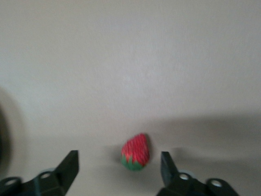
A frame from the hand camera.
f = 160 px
Estimate the distance from the camera to the strawberry @ column 135, row 152. Use a full sentence.
Along the camera's viewing axis, the strawberry @ column 135, row 152 is 17.4 cm out.
Whether the strawberry @ column 135, row 152 is to the gripper's right. Reply YES or NO.
YES.
